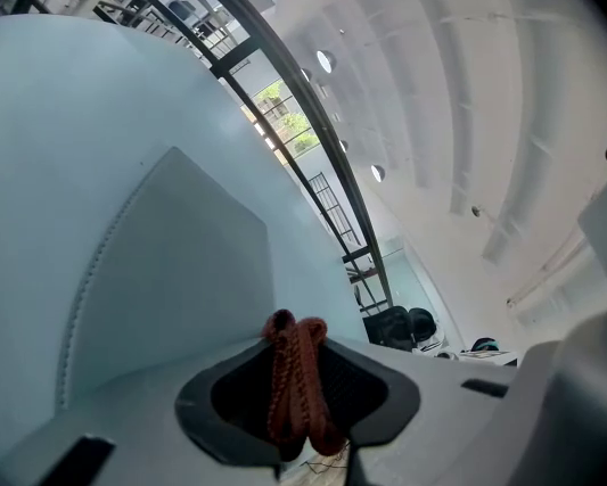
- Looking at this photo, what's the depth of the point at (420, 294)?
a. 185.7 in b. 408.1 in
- a. 185.7 in
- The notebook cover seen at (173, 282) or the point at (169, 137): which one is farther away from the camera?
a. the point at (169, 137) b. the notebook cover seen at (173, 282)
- a. the point at (169, 137)
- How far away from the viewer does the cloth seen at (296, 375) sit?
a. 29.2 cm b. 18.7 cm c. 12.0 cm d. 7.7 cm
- d. 7.7 cm
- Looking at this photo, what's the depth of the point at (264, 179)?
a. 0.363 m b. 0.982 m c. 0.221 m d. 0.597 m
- a. 0.363 m
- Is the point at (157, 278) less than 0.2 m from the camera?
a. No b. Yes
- b. Yes
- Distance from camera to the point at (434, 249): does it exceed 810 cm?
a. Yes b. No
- b. No
